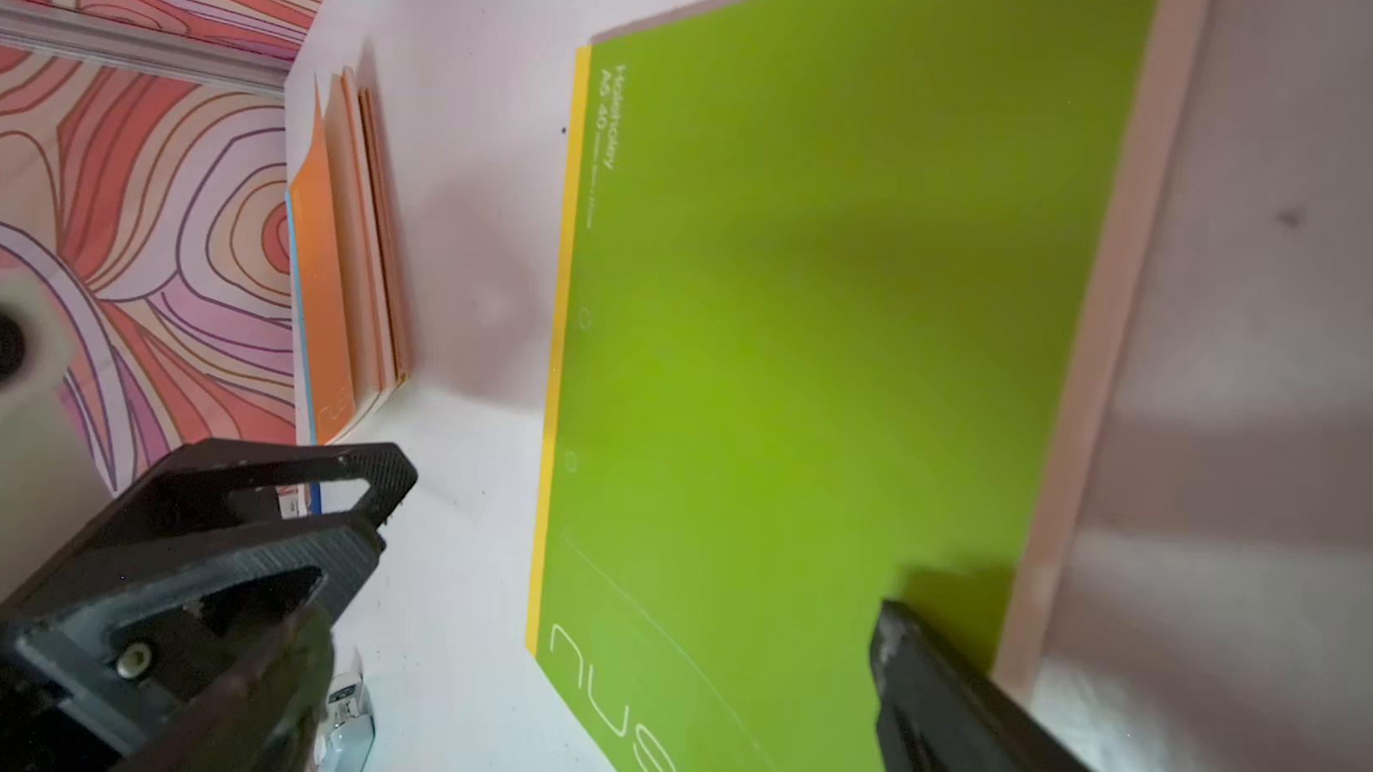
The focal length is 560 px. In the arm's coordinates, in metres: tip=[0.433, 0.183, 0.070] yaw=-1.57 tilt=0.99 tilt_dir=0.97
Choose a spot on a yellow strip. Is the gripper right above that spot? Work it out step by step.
Yellow strip: at (584, 55)
Where the gripper would land: (799, 560)
Error right in the picture ≈ -0.078 m
Error up in the picture ≈ 0.137 m
Picture right, in the arm's axes = (cos(yaw), sin(yaw)) = (cos(-1.57), sin(-1.57)) = (0.001, -1.000)
Picture up, in the arm's axes = (-sin(yaw), cos(yaw)) = (1.000, 0.001)
Move = error right · picture right + error up · picture up = -0.078 · (0.001, -1.000) + 0.137 · (1.000, 0.001) = (0.137, 0.078) m
Goal = tip + move = (0.433, 0.183) + (0.137, 0.078) = (0.570, 0.261) m
Length of the move = √(0.137² + 0.078²) = 0.158 m
Lined up (within 0.02 m)? 0.158 ≥ 0.02, so no
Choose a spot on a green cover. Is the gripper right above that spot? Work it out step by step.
Green cover: at (844, 156)
Where the gripper would land: (799, 560)
Error right in the picture ≈ 0.014 m
Error up in the picture ≈ 0.083 m
Picture right, in the arm's axes = (cos(yaw), sin(yaw)) = (cos(-1.57), sin(-1.57)) = (0.001, -1.000)
Picture up, in the arm's axes = (-sin(yaw), cos(yaw)) = (1.000, 0.001)
Move = error right · picture right + error up · picture up = 0.014 · (0.001, -1.000) + 0.083 · (1.000, 0.001) = (0.083, -0.014) m
Goal = tip + move = (0.433, 0.183) + (0.083, -0.014) = (0.516, 0.169) m
Length of the move = √(0.083² + (-0.014)²) = 0.084 m
Lined up (within 0.02 m)? 0.084 ≥ 0.02, so no
